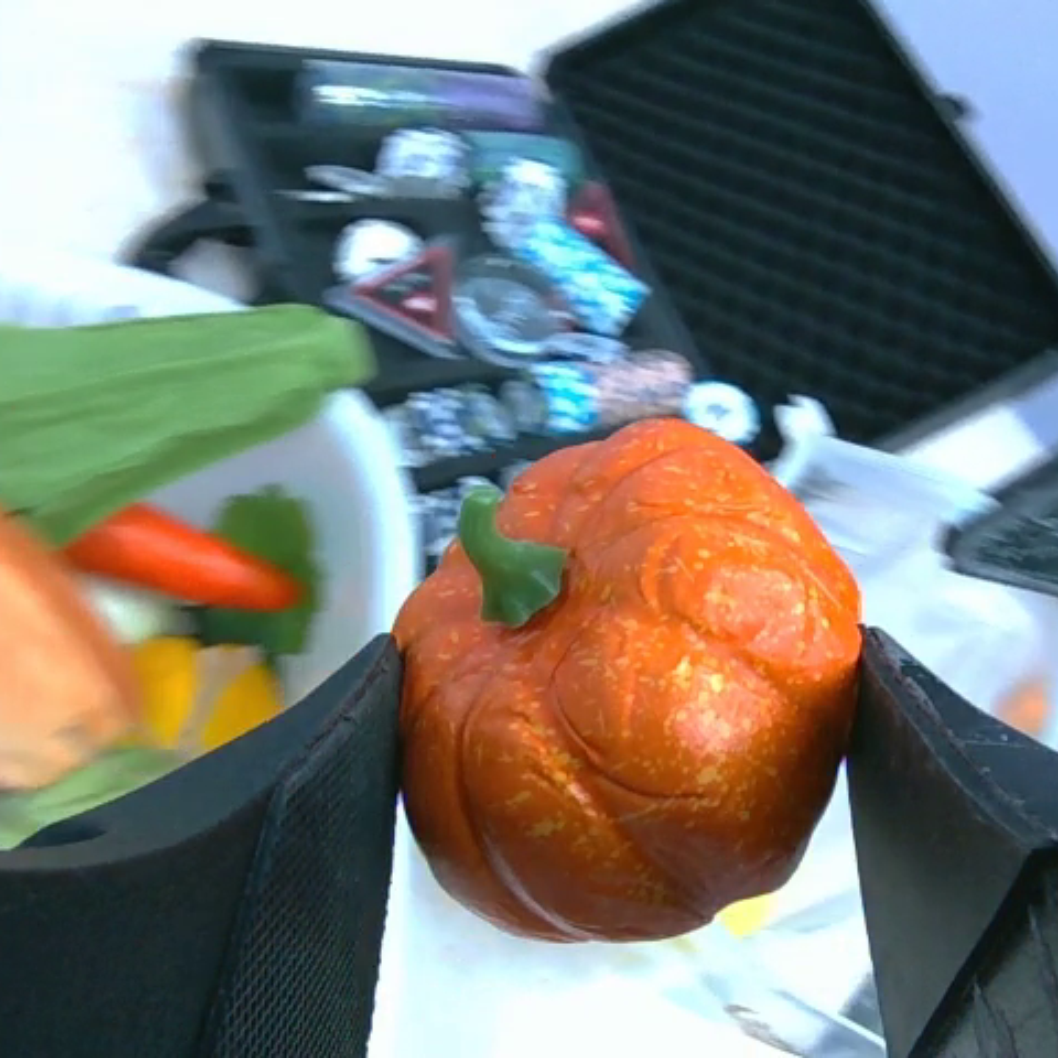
**From the camera's view, would pushing the orange pumpkin on its left side make it slide toward the red chili at pixel (142, 549)?**
no

**From the camera's spot, on which side of the orange pumpkin should I tell someone to look for the red chili at pixel (142, 549), left or right?**
left

